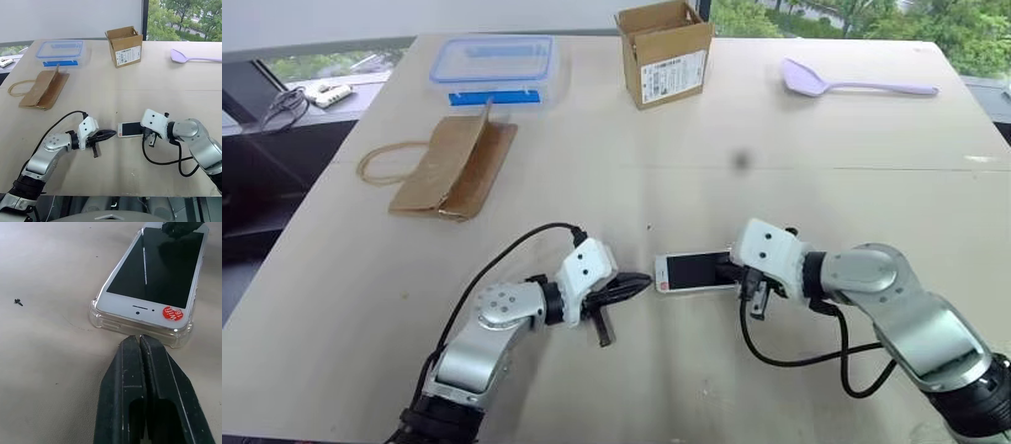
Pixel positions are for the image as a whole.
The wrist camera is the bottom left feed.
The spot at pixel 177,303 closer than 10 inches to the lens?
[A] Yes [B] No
A
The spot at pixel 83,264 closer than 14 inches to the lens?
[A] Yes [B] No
A
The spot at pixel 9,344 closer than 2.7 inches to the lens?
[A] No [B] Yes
A
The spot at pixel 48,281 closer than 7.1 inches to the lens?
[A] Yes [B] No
A
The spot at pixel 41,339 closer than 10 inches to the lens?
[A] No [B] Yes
B
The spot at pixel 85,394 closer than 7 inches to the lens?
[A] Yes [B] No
A
